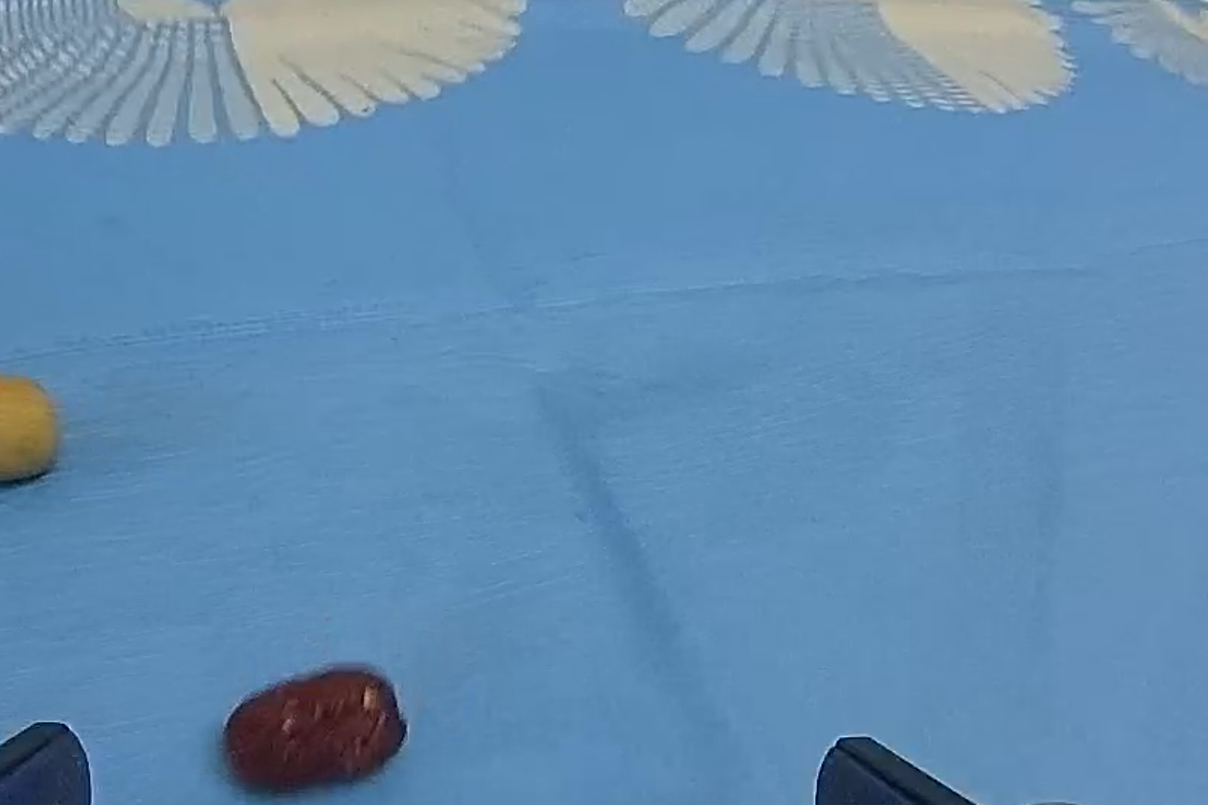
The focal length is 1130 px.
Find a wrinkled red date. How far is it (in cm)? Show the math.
Pixel: (333, 727)
Edges: (226, 753), (399, 710)
Apparent size = √((399 − 226)² + (753 − 710)²) = 178 px
Real size ≈ 3.1 cm
Distance = focal length × real size / apparent size = 1130 × 3.1 / 178 = 19.7 cm
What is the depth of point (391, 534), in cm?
23.9
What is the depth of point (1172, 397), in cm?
28.9
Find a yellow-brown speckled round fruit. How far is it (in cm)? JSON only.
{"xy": [8, 428], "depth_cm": 23.7}
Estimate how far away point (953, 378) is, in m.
0.288
